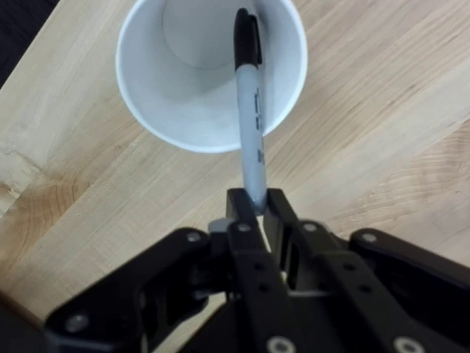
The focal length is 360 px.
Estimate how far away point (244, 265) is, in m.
0.098
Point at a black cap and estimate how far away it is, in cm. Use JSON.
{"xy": [247, 43], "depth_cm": 17.9}
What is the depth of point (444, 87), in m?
0.260
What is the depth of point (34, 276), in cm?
39.5
